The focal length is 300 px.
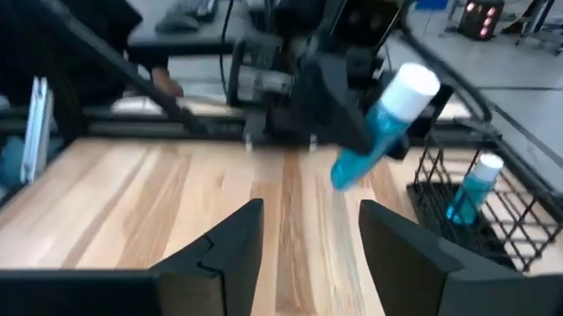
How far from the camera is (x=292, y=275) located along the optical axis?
31.5 centimetres

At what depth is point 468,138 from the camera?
1.640 feet

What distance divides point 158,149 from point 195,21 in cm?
55.9

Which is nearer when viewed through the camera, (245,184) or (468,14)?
(245,184)

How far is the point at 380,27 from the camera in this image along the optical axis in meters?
0.225

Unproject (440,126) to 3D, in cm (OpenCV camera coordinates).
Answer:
(29.4, -5.9, 54.0)

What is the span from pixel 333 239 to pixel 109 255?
25.9 cm

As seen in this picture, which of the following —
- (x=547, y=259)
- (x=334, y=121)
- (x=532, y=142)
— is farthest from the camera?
(x=532, y=142)

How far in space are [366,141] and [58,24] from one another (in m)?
0.460

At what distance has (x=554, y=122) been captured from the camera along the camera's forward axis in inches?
93.83

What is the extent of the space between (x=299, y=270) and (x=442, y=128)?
393 millimetres

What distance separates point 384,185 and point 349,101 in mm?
278

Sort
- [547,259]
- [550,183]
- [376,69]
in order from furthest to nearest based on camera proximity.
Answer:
1. [550,183]
2. [547,259]
3. [376,69]

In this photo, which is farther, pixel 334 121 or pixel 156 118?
pixel 156 118

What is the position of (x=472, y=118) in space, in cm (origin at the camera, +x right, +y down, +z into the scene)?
(35.9, -7.4, 54.8)

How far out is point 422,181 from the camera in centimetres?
41.6

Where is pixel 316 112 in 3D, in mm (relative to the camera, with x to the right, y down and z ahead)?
(25, -33, 214)

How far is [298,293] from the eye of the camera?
298mm

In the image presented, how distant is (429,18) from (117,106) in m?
5.394

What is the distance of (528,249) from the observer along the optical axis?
0.338m

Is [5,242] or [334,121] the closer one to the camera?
[334,121]

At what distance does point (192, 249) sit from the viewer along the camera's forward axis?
0.067 meters

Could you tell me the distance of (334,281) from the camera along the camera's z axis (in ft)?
1.012
